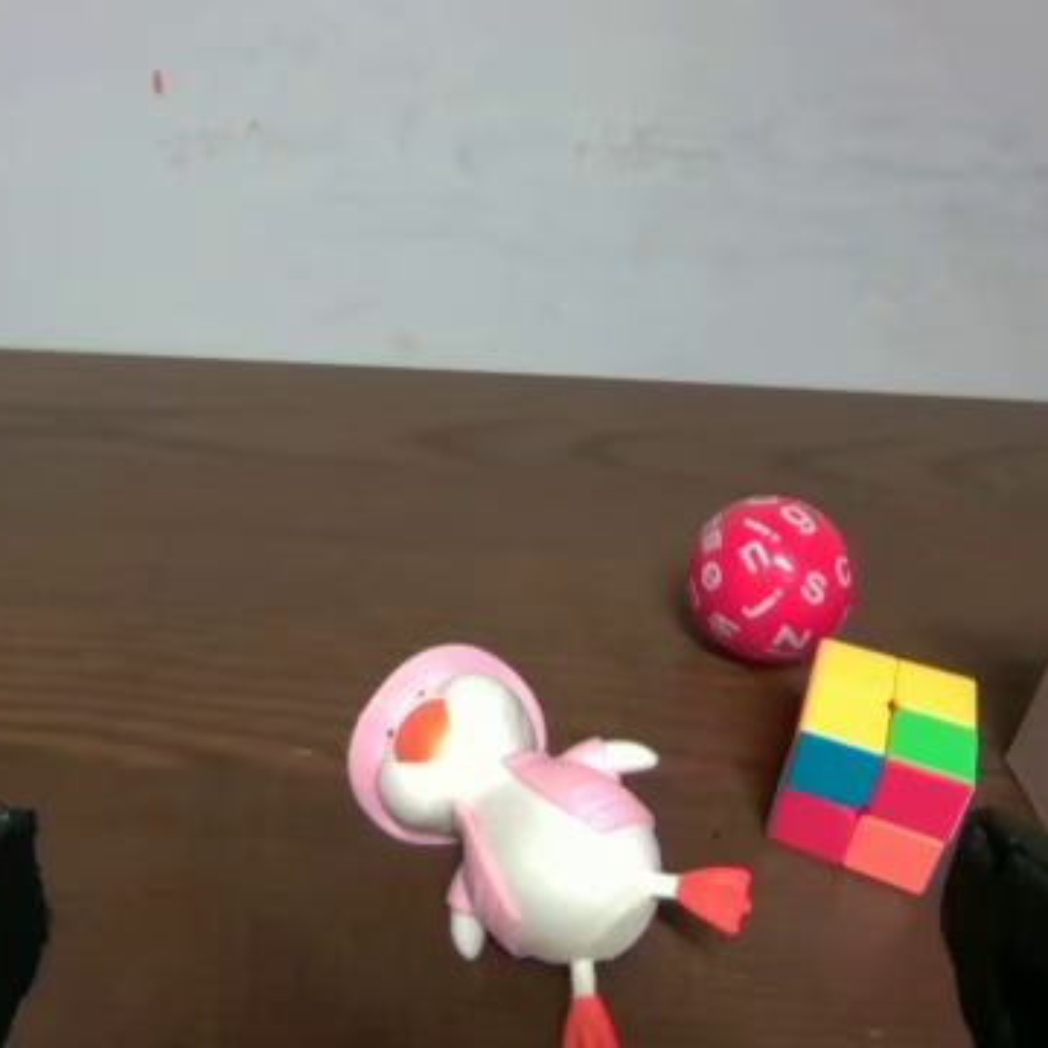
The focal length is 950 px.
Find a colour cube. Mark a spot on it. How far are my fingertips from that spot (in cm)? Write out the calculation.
Where the fingertips would meet: pixel (473, 861), depth ≈ 9.5 cm
Colour cube: pixel (871, 799), depth ≈ 27.8 cm
Forward = object depth − fingertip depth = 27.8 − 9.5 = 18.3 cm
Right of the fingertips ≈ 11.6 cm
Down from the fingertips ≈ 4.7 cm
Distance = √(forward² + right² + down²) = √(18.3² + 11.6² + 4.7²) = 22.2 cm
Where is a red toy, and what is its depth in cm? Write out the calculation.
Pixel: (769, 572)
Edge pixels: (688, 577), (851, 577)
Apparent span = 851 − 688 = 163 px
Actual span ≈ 5.9 cm
Depth = focal length × actual span ÷ apparent span = 950 × 5.9 ÷ 163 = 34.4 cm
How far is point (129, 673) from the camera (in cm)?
35.8
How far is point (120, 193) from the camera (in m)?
0.549
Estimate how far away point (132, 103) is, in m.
0.521
